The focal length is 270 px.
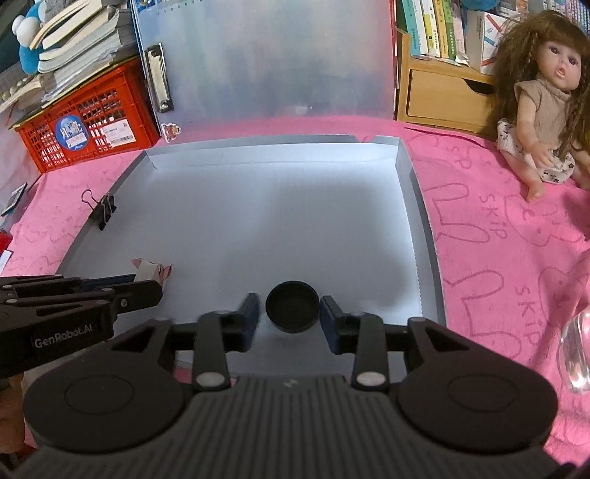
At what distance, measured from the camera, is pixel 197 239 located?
0.749 ft

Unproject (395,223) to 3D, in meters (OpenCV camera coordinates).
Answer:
(0.086, -0.009, 0.217)

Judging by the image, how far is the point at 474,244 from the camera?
19.7 cm

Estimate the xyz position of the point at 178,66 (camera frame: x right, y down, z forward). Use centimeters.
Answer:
(-15.1, -22.3, 29.2)

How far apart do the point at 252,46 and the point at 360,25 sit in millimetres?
134

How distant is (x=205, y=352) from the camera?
0.07 m

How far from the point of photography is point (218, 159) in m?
0.29

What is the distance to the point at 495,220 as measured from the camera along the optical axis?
8.29 inches

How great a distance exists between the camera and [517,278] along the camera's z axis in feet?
0.56

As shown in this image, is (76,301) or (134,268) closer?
(76,301)

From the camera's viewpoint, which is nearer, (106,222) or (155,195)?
(106,222)

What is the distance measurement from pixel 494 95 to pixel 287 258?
0.36 meters

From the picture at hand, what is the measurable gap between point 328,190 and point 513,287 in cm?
18.7

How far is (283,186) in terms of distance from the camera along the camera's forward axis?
25.8 centimetres

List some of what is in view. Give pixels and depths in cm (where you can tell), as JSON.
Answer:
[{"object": "open grey file box", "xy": [413, 206], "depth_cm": 20.7}, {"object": "long-haired doll", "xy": [542, 100]}, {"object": "black round cap", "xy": [292, 306], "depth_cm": 15.8}]

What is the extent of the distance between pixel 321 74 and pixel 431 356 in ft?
1.10

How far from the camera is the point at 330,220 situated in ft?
0.74

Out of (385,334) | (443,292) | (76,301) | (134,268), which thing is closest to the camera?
(385,334)
